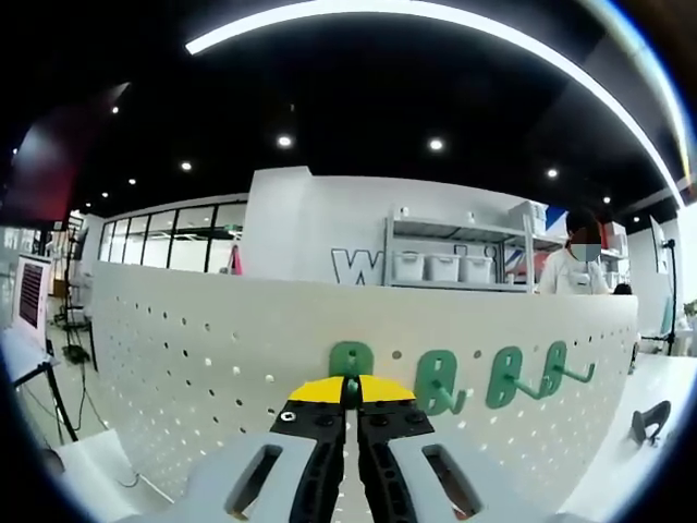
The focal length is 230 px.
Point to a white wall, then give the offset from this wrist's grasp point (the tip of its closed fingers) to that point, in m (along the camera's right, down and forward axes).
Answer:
(295,223), offset (-0.621, -0.551, 2.294)

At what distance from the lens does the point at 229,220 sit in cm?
325.3

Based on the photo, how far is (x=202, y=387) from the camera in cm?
13.1

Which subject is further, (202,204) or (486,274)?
(202,204)

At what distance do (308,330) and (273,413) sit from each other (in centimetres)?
6.6

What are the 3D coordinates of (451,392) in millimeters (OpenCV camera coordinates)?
(61, 75, 117)

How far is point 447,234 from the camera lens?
2.323 metres

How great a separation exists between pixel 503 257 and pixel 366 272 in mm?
1734

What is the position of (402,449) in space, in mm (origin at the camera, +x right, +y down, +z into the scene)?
(15, 52, 51)

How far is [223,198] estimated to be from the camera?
3.380 m

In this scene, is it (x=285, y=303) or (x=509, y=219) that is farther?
(x=509, y=219)

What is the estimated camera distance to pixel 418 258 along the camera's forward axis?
198.0cm

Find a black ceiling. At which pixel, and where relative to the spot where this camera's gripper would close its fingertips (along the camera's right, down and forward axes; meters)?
[359, 76], offset (0.064, -1.850, 1.459)

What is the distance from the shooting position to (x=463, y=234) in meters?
2.268

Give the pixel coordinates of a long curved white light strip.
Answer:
(439, 12)

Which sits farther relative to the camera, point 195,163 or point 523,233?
point 195,163

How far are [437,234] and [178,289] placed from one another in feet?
8.091

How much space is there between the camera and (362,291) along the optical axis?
129mm

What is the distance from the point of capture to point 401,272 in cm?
197.6

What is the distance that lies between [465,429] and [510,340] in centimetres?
6.8
